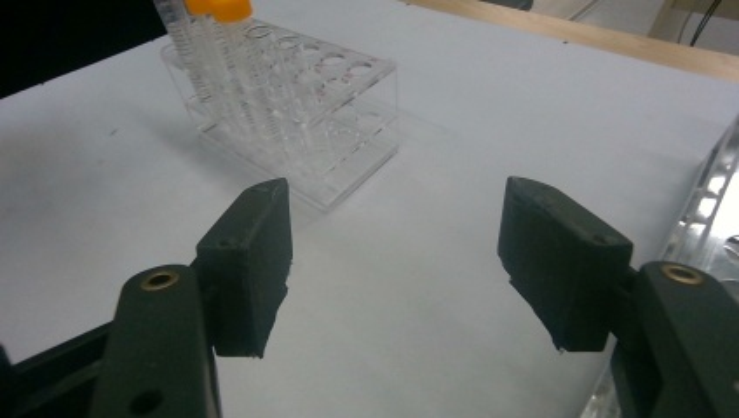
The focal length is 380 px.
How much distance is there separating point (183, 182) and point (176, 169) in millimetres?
17

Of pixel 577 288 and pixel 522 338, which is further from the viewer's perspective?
pixel 522 338

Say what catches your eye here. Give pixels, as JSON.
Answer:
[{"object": "clear rack", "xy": [297, 112]}]

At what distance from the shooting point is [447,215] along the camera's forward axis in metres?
0.24

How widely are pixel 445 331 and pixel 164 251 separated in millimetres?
180

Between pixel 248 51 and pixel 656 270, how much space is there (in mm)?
213

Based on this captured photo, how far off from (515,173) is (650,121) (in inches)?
5.00

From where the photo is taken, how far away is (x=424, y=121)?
314 millimetres

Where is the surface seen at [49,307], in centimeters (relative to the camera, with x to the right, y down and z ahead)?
(-18.7, 5.8, 22.1)

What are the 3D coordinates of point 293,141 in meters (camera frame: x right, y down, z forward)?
(-0.047, -0.042, 0.239)

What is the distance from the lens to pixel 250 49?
0.21m

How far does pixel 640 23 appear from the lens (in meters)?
1.88

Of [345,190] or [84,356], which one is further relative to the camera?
[345,190]

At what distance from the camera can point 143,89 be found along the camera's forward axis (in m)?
0.38

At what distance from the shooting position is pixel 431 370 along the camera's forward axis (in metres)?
0.18

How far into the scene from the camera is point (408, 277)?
0.22 meters

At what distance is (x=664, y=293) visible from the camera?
0.06 metres

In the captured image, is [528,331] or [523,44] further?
[523,44]
